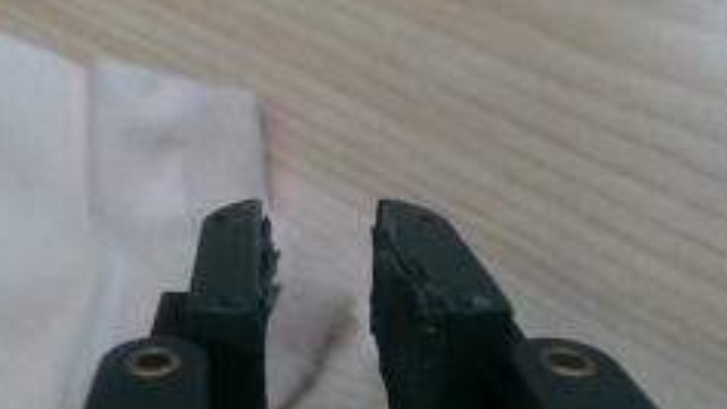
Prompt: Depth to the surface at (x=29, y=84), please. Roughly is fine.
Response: 0.17 m

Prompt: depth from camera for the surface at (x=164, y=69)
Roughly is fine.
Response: 0.17 m

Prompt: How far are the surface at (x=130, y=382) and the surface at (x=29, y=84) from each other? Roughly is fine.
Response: 0.14 m

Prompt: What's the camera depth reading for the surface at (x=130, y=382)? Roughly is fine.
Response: 0.06 m

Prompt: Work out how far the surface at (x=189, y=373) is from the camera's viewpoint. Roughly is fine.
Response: 0.07 m

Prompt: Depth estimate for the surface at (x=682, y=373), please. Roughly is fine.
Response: 0.13 m

